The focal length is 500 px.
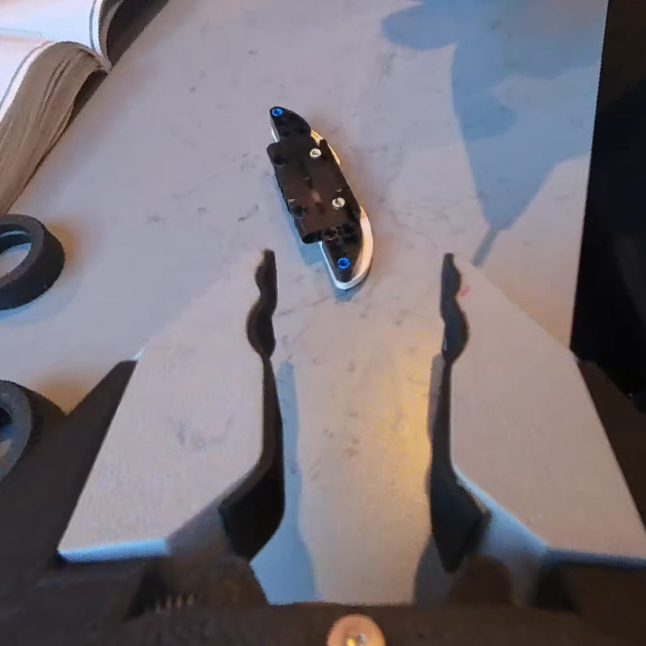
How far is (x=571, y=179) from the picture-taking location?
0.209 metres

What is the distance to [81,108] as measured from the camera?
281mm

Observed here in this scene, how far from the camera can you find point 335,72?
0.267m

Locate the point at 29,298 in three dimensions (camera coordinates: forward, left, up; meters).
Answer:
(0.218, 0.122, 0.012)

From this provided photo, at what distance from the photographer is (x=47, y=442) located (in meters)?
0.081

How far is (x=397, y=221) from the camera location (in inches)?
8.37

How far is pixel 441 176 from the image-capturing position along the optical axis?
221 millimetres

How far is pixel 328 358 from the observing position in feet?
0.614

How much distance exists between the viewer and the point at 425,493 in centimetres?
16.0

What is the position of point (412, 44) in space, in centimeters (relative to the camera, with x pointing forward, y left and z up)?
(26.9, -5.2, 15.8)

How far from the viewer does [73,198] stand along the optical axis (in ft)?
0.811
